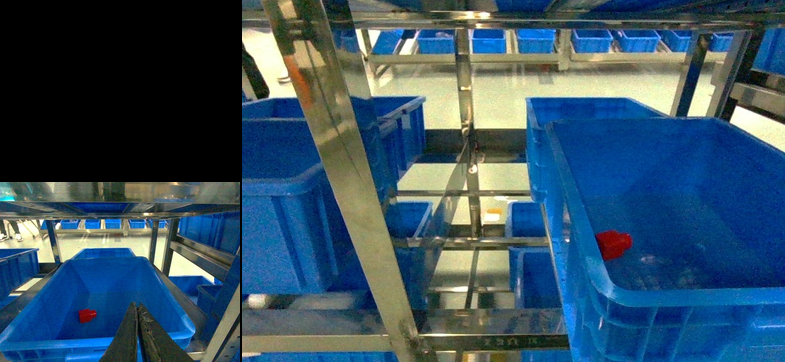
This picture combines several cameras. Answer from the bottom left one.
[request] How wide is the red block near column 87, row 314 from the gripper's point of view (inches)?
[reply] Somewhere near 2.4 in.
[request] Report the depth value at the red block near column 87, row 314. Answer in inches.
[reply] Maybe 20.0 in.
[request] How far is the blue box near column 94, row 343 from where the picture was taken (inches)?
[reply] The camera is 9.0 in from the blue box near column 94, row 343.
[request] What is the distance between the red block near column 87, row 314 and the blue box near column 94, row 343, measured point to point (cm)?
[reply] I'd say 29.1 cm.
